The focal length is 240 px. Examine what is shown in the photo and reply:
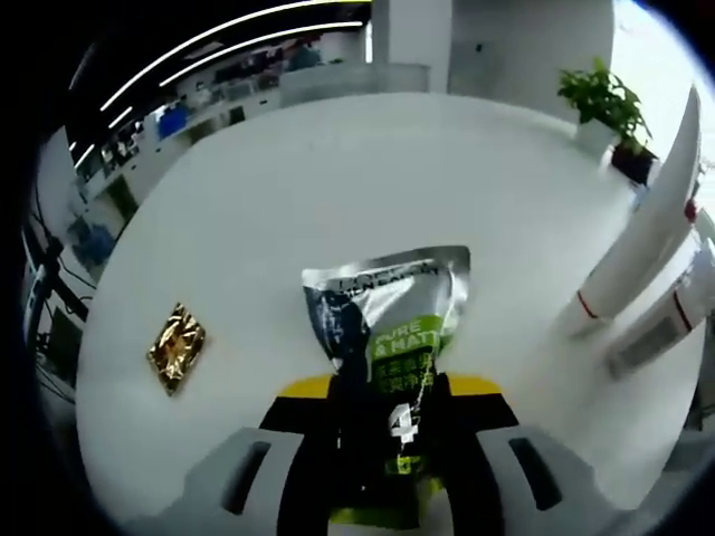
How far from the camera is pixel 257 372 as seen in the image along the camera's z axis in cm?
12.4

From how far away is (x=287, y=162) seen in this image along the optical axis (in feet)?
0.99

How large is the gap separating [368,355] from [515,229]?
0.598 ft

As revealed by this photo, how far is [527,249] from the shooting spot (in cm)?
18.3

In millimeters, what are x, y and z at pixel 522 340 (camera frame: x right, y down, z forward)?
(92, 42, 130)

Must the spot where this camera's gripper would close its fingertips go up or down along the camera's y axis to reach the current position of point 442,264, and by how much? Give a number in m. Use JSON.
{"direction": "up", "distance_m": 0.057}

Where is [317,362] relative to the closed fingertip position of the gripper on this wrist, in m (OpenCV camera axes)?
(-0.034, 0.001, 0.005)

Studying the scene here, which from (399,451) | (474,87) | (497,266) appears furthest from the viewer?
(474,87)

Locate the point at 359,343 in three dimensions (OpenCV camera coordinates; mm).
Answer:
(-11, 34, 115)

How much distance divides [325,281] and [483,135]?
0.44m

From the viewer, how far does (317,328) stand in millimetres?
130

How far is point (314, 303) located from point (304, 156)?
0.27 metres

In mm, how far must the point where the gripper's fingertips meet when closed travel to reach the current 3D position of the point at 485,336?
70

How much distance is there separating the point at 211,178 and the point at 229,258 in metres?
0.25

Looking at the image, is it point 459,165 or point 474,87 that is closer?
point 459,165

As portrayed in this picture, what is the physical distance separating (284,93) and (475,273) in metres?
1.05

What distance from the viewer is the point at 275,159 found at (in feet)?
1.04

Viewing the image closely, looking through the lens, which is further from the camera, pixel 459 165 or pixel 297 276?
pixel 459 165

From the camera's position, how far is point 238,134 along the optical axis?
0.49 m

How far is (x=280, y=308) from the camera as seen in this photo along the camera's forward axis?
0.15 meters

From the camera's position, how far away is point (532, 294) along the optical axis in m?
0.15

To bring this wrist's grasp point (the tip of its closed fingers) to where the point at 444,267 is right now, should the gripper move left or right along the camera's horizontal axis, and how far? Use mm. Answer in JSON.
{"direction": "right", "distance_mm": 42}

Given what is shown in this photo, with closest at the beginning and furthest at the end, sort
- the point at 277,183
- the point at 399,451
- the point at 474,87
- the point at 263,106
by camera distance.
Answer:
the point at 399,451 → the point at 277,183 → the point at 263,106 → the point at 474,87

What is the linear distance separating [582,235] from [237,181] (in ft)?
1.52

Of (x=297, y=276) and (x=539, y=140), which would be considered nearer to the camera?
(x=297, y=276)

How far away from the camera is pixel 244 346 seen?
0.13m

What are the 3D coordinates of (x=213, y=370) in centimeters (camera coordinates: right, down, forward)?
(-11.3, 6.5, 12.2)
